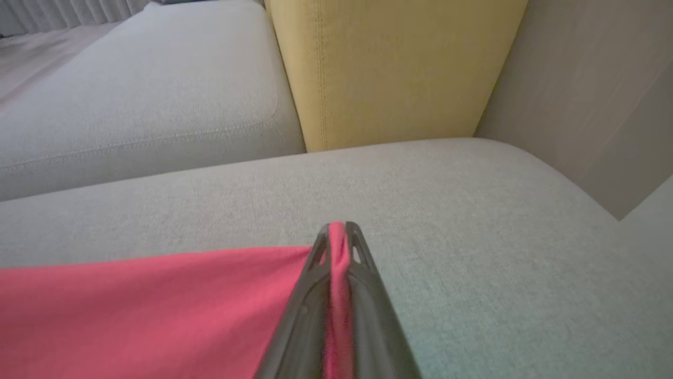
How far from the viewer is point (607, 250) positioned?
0.689 feet

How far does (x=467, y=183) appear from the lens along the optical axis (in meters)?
0.264

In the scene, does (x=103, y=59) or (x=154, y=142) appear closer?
(x=154, y=142)

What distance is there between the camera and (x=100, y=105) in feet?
1.363

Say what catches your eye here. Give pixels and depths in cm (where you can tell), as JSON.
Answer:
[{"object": "red fabric", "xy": [131, 310]}, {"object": "yellow back cushion", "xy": [395, 63], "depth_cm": 33.5}]

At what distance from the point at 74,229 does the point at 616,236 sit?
0.484m

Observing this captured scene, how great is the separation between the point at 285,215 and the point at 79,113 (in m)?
0.448

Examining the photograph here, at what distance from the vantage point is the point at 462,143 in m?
0.344

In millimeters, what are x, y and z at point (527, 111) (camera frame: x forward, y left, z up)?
(384, -288, 150)

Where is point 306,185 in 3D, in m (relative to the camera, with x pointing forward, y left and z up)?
(0.257, 0.031, 0.025)

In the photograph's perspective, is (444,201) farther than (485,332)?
Yes

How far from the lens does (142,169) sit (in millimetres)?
400

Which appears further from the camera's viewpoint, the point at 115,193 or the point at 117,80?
the point at 117,80

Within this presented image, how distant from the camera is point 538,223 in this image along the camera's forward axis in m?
0.228

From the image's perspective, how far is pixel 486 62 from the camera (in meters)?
0.363

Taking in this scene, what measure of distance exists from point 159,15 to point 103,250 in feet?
3.631

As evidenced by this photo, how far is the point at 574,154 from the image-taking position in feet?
1.092

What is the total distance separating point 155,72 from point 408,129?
491 mm
